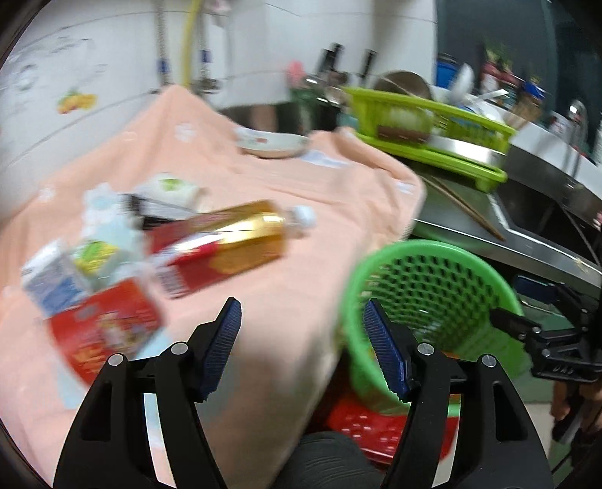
- Estimate the distance between the camera and the point at (443, 256).
a: 112.8 cm
b: 61.3 cm
c: 18.1 cm
d: 33.3 cm
- d
- 10 cm — is the point at (481, 292) closer than that to the camera?
a: Yes
b: No
- b
- Give the depth of the point at (462, 190) relative to the camera.
a: 127.6 cm
b: 74.0 cm
c: 42.9 cm
- c
- How much distance separates the camera from the point at (376, 159)?
a: 97.6 cm
b: 45.9 cm
- b
- Checking: how far is the point at (168, 352) from the point at (481, 292)?
a: 41.4 cm
b: 70.3 cm
c: 119.3 cm
d: 24.4 cm
- a
- please estimate depth for the point at (207, 238)
a: 20.5 cm
b: 41.0 cm
- a
- Based on this photo, what's the distance between the point at (462, 190) and the point at (182, 363)?
a: 38.3 cm
b: 56.8 cm
c: 84.1 cm
- b
